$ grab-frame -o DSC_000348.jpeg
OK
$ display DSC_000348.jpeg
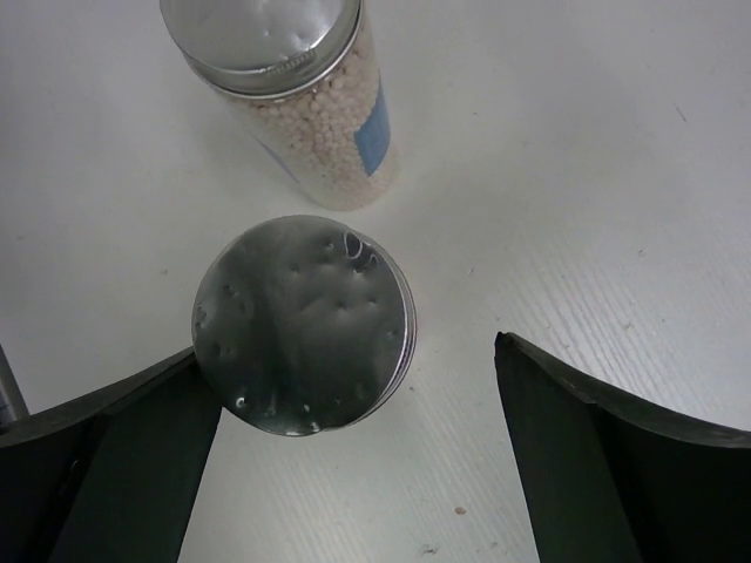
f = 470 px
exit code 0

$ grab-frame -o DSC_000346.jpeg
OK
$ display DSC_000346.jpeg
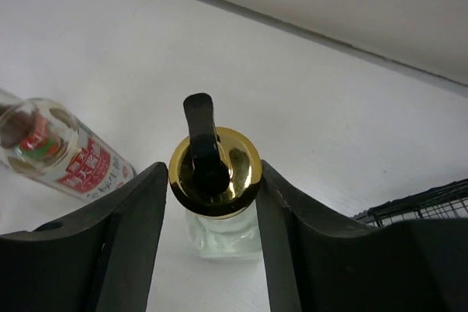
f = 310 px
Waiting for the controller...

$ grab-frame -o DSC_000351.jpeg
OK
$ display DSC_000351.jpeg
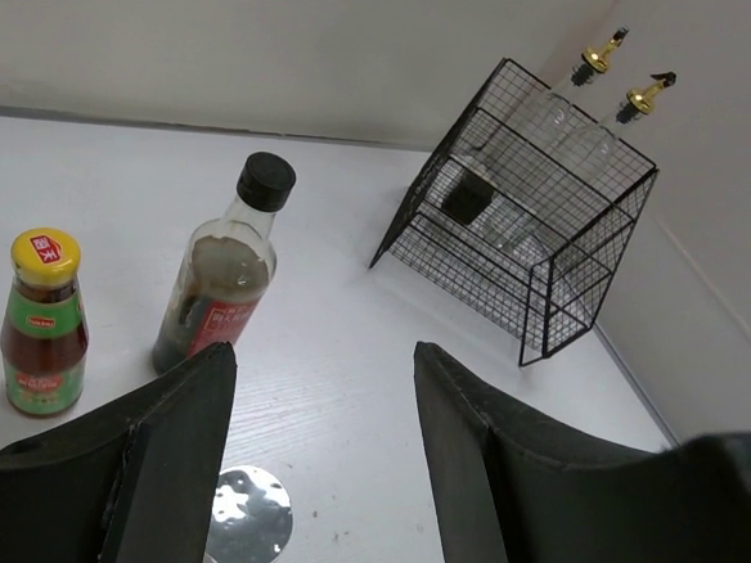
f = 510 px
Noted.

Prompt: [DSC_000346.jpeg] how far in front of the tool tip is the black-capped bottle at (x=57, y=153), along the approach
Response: 2.1 inches ahead.

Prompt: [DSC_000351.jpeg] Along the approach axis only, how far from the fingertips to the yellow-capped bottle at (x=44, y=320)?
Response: I'd say 3.7 inches.

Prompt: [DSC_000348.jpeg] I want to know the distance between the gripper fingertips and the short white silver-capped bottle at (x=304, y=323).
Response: Something like 1.5 inches.

